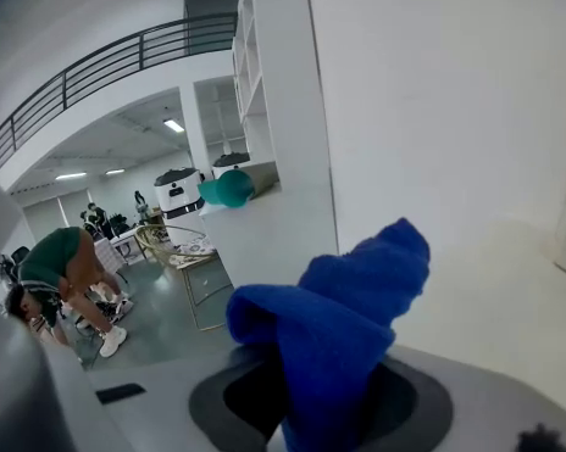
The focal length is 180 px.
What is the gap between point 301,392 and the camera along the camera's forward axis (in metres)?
0.064

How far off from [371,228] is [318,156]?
407 millimetres

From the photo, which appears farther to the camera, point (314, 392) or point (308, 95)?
point (308, 95)

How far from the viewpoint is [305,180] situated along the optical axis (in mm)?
834

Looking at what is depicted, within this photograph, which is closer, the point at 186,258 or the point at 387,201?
the point at 387,201

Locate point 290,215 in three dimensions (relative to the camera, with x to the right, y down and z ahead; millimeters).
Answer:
(36, -51, 863)

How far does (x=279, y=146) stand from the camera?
2.494 feet

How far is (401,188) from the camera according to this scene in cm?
46.2

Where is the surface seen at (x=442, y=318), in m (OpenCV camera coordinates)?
(0.467, 0.276, 0.375)

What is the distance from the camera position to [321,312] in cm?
6.1

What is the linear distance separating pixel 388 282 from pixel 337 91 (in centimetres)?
81.2

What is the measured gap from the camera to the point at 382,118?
462 millimetres

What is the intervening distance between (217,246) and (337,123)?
726 mm

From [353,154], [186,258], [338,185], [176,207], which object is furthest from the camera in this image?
[176,207]

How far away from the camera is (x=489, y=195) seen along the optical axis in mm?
222

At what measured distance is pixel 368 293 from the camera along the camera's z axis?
0.199 ft

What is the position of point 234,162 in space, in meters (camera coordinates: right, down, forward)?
(-0.555, -0.715, 2.090)

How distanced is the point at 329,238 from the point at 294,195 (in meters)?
0.310

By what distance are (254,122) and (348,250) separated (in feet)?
3.798

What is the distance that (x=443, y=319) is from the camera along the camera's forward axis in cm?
36.9

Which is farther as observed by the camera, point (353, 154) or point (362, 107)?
point (353, 154)

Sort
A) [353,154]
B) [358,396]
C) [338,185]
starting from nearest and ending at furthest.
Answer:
[358,396]
[353,154]
[338,185]

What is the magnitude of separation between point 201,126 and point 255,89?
214.8 cm
